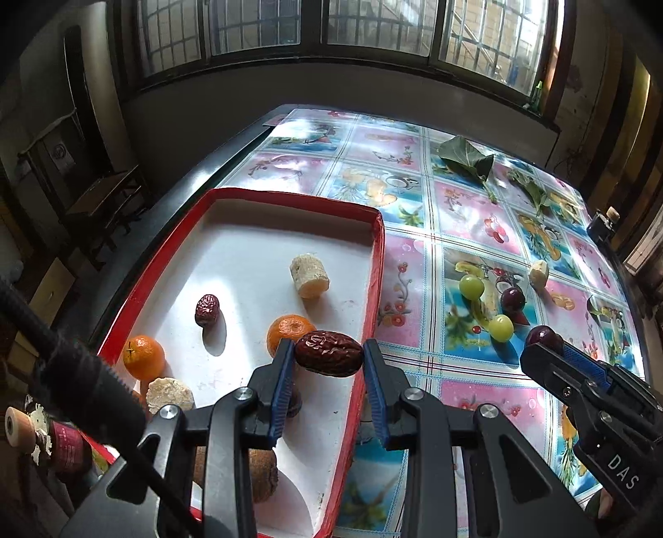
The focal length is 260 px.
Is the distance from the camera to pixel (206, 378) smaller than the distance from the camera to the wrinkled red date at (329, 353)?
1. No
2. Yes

1

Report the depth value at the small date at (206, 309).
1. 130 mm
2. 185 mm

2

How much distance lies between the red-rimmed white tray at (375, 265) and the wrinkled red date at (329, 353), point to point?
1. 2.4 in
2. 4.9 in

2

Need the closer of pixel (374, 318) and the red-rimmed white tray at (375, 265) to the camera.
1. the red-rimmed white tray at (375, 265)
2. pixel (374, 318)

2

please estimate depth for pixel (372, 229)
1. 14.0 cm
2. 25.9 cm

2

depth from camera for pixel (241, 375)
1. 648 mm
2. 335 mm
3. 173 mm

3

